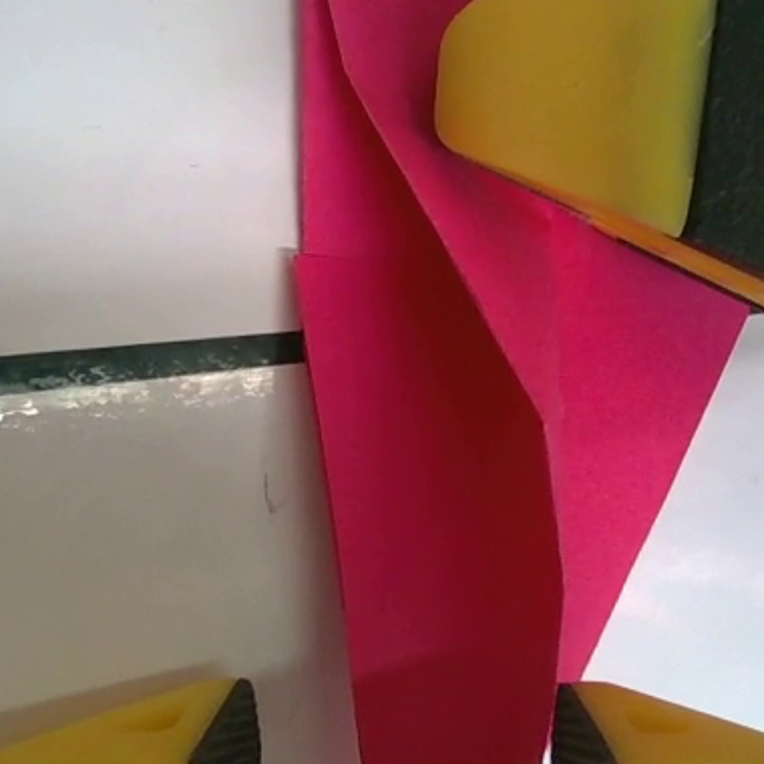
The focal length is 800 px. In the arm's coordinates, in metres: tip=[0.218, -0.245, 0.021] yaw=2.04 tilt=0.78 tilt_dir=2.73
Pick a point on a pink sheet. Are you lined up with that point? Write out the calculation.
Pink sheet: at (515, 370)
Spot straight below the gripper: (360, 695)
Offset right in the picture: about 0.021 m
Offset up in the picture: about 0.041 m
Picture right, in the arm's axes = (cos(yaw), sin(yaw)) = (cos(2.04), sin(2.04)) = (-0.452, 0.892)
Picture up, in the arm's axes = (-sin(yaw), cos(yaw)) = (-0.892, -0.452)
Move = offset right * picture right + offset up * picture up = 0.021 * (-0.452, 0.892) + 0.041 * (-0.892, -0.452) = (-0.046, 0.000) m
Goal = tip + move = (0.218, -0.245) + (-0.046, 0.000) = (0.172, -0.245) m
Length of the move = sqrt((-0.046)^2 + 0.000^2) = 0.046 m
Lined up (within 0.02 m)? 0.046 >= 0.02, so no
